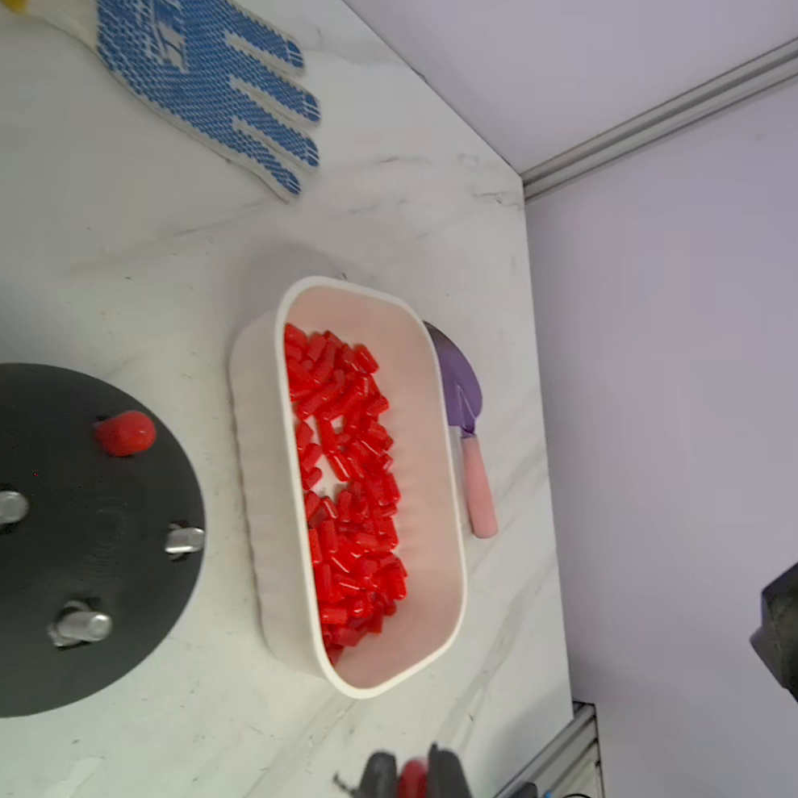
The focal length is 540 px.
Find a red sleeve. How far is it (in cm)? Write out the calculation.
Location: (126, 432)
Opposite edges: (100, 445), (154, 423)
Size in the image = sqrt((154 - 100)^2 + (445 - 423)^2) = 58 px
Actual size: about 1.8 cm
Distance = focal length * actual size / size in the image = 540 * 1.8 / 58 = 16.8 cm
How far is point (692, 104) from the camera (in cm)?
67.7
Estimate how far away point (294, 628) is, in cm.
31.5
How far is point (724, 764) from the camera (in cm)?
69.6
